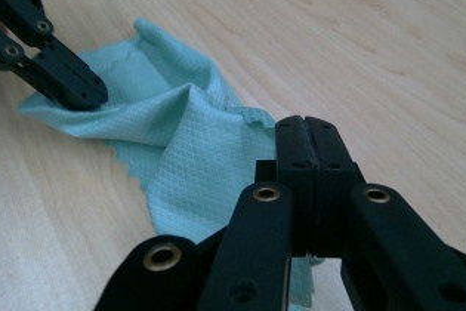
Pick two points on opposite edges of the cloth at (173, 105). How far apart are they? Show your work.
True span: about 8.5 cm
Endpoints: (125, 161), (212, 62)
Span in pixels = sqrt((212 - 125)^2 + (161 - 62)^2) = 132 px
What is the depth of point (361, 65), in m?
0.277
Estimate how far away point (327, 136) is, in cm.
9.6
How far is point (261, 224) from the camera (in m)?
0.062
